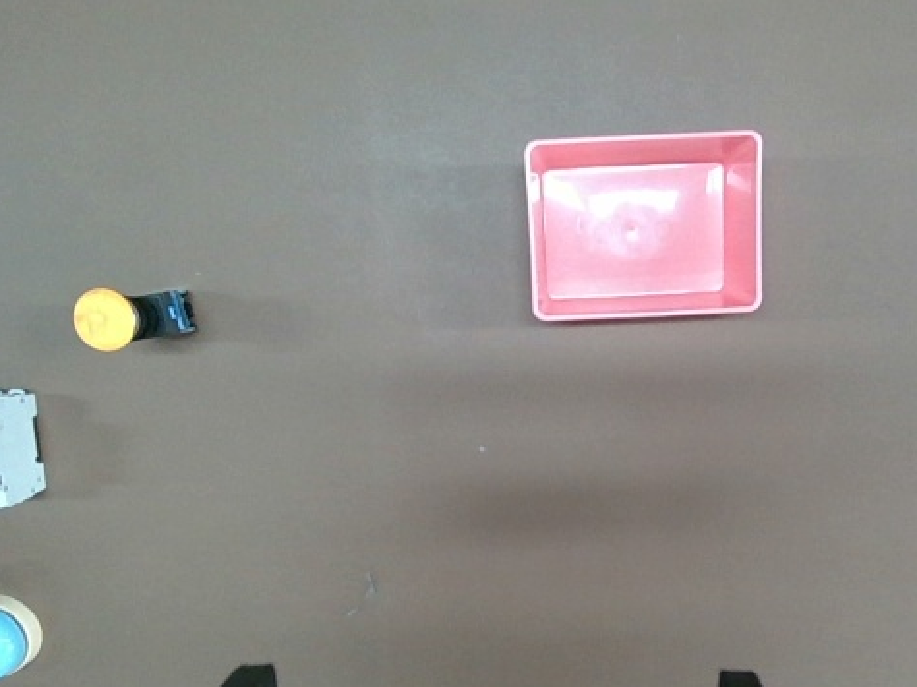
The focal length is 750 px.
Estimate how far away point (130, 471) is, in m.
0.56
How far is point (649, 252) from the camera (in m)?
0.53
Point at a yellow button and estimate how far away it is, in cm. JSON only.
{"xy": [105, 316], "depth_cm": 45.9}
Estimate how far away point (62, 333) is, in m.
0.54
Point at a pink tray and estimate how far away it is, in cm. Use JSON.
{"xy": [641, 221], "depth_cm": 52.6}
